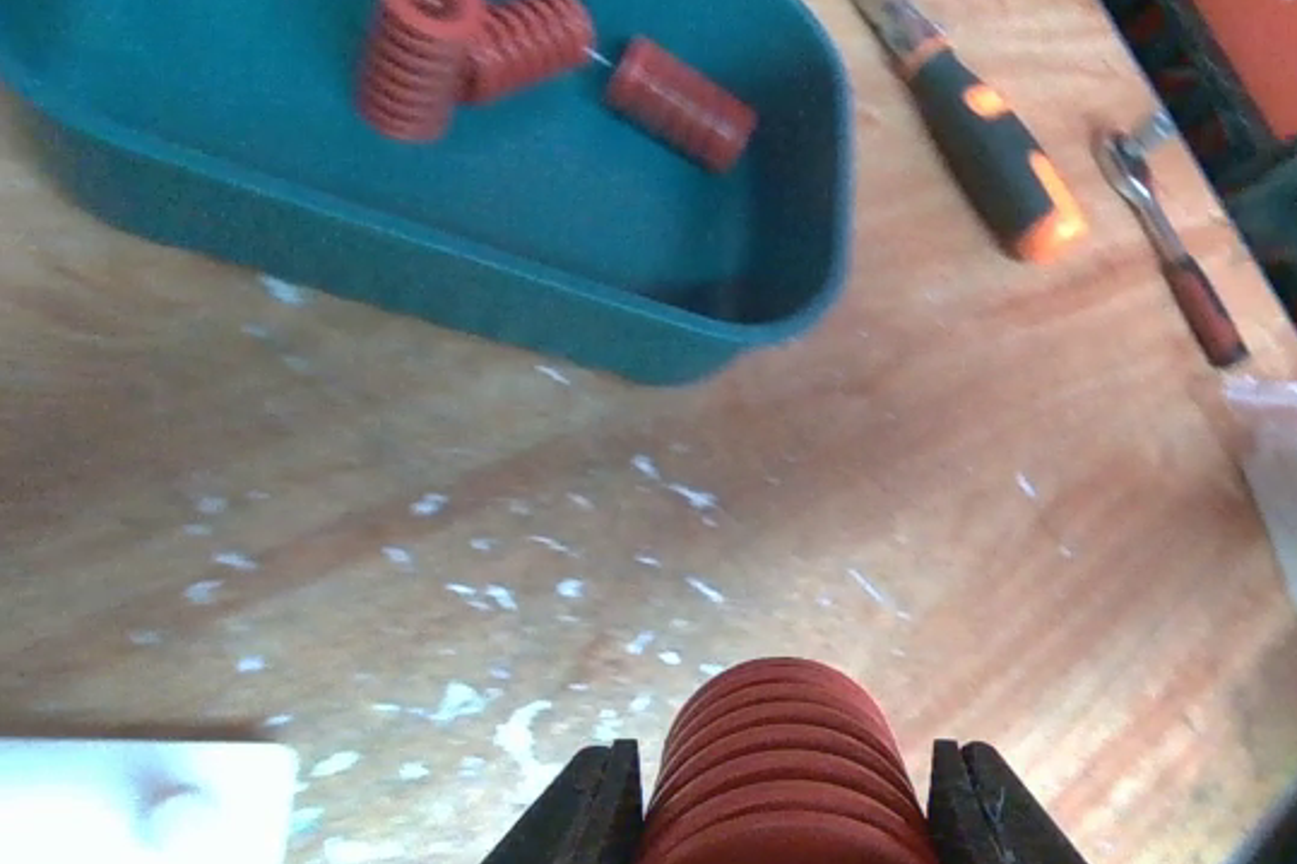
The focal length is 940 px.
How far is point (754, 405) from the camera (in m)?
0.36
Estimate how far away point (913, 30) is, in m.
0.46
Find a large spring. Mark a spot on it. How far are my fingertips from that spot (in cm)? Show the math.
Where the fingertips would meet: pixel (788, 789), depth ≈ 9.5 cm
Large spring: pixel (665, 97), depth ≈ 35.1 cm
Ahead = object depth − fingertip depth = 35.1 − 9.5 = 25.6 cm
Right of the fingertips ≈ -4.4 cm
Down from the fingertips ≈ -16.9 cm
Distance = √(ahead² + right² + down²) = √(25.6² + (-4.4)² + (-16.9)²) = 31.0 cm
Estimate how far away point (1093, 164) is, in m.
0.54
